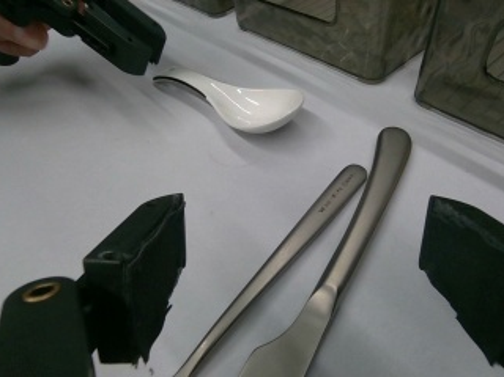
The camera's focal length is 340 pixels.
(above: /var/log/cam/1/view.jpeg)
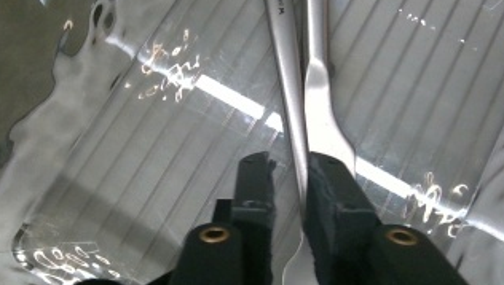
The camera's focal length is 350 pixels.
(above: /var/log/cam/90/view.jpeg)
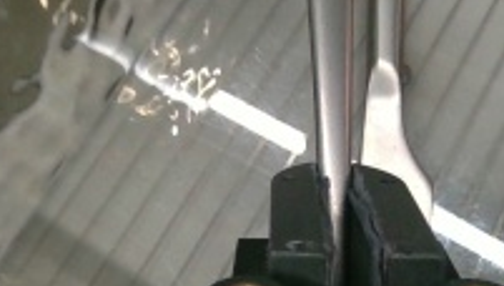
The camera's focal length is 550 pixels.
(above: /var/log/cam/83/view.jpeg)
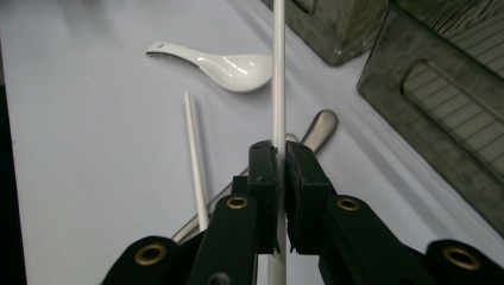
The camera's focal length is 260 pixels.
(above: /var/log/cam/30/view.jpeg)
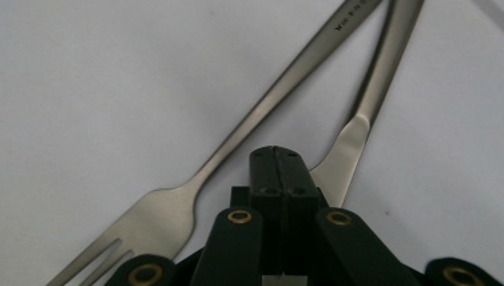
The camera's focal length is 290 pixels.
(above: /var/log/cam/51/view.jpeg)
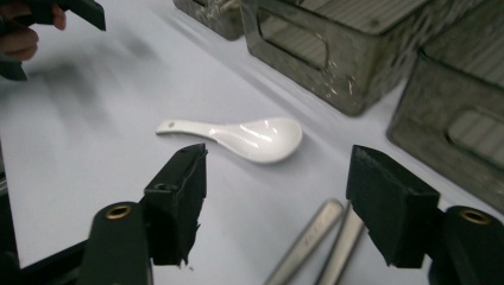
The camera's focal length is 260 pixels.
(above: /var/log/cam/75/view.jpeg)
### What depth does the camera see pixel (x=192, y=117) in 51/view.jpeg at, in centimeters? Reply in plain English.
Somewhere near 11.4 centimeters.

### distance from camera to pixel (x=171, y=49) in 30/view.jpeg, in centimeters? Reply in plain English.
Roughly 23.6 centimeters from the viewpoint.

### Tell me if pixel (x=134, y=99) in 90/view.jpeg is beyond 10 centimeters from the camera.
yep

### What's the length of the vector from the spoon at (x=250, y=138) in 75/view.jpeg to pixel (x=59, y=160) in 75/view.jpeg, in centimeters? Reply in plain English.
About 18.5 centimeters apart.

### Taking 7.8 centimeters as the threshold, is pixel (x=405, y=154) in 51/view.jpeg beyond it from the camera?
yep

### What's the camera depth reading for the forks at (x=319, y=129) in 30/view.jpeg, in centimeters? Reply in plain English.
Its depth is about 19.1 centimeters.

